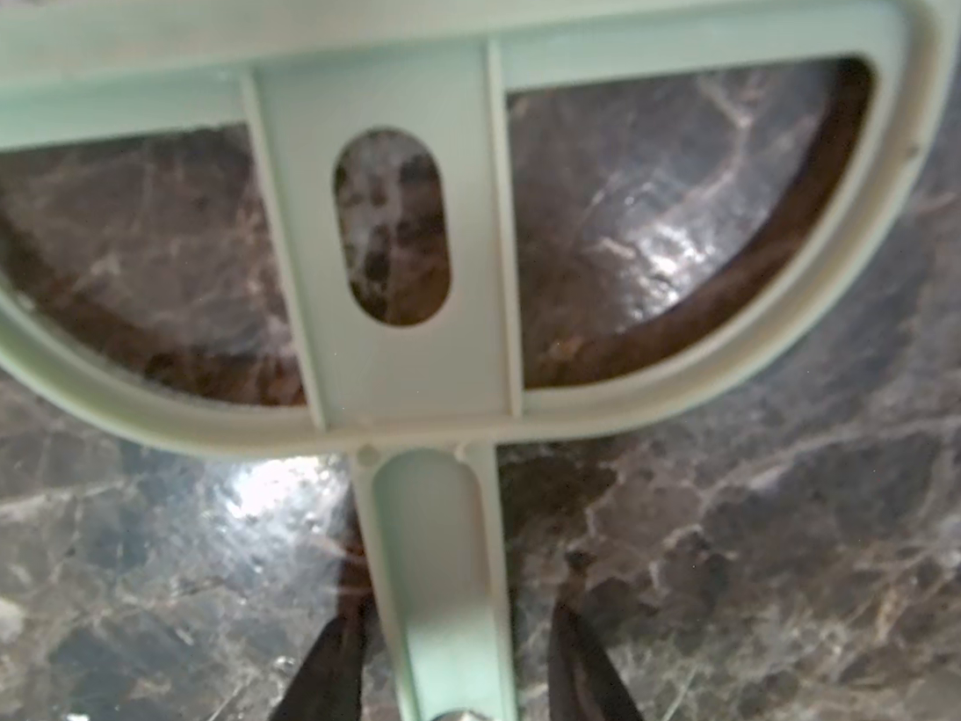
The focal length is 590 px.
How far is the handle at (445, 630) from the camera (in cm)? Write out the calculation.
Actual size: about 1.9 cm
Edge pixels: (384, 636), (509, 624)
Size in the image = sqrt((509 - 384)^2 + (636 - 624)^2) = 126 px
Distance from the camera = focal length * actual size / size in the image = 590 * 1.9 / 126 = 8.9 cm
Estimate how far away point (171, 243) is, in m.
0.071
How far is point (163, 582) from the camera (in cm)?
9.3
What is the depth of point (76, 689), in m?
0.104
